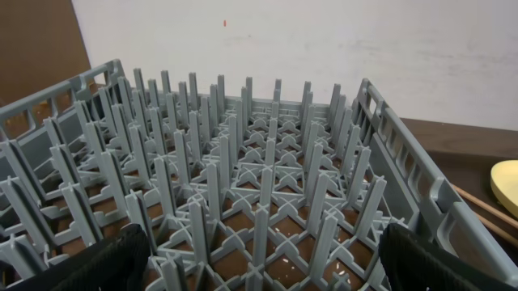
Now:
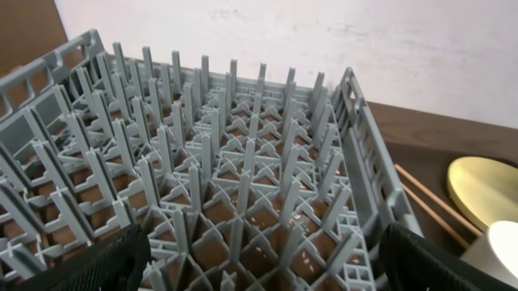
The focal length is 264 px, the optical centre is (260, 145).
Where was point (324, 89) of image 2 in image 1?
[342, 97]
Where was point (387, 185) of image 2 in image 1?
[426, 176]
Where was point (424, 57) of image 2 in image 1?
[441, 66]
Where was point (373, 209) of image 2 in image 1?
[413, 208]
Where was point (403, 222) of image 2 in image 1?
[454, 211]
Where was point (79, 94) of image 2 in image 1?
[100, 117]
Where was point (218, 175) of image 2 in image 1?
[237, 185]
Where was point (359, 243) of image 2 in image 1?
hidden
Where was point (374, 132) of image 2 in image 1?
[401, 128]
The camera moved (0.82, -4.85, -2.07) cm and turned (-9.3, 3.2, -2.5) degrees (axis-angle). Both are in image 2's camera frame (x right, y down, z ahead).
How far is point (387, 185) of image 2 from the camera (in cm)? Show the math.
Match in image 1: (426, 176)
Lens distortion: small
Without the rotation = (426, 176) rotated by (9.3, -3.2, 2.5) degrees = (404, 139)
Disparity in y = 139 - 185 = -46 px
Pixels from centre = 139 - 145 = -6 px
Depth = (focal length * move down - pixels from centre * move ahead) / disparity = (264 * (-4.85) - (-6) * (-2.07)) / (-46) = (-1280.4 - 12.42) / (-46) = -1292.82 / (-46) = 28.1 cm
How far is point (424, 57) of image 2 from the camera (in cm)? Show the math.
Match in image 1: (441, 66)
Lens distortion: small
Without the rotation = (441, 66) rotated by (9.3, -3.2, 2.5) degrees = (434, 29)
Disparity in y = 29 - 57 = -28 px
Pixels from centre = 29 - 145 = -116 px
Depth = (focal length * move down - pixels from centre * move ahead) / disparity = (264 * (-4.85) - (-116) * (-2.07)) / (-28) = (-1280.4 - 240.12) / (-28) = -1520.52 / (-28) = 54.3 cm
